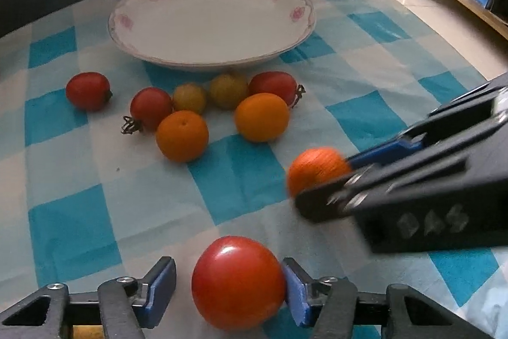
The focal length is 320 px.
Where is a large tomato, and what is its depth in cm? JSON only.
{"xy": [237, 283], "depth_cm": 12.1}
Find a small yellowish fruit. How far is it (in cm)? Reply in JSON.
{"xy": [87, 337], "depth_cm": 12.7}
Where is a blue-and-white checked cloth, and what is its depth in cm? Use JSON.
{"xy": [67, 228], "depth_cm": 17.8}
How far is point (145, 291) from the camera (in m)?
0.11
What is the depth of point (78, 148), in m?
0.21
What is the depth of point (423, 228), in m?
0.07
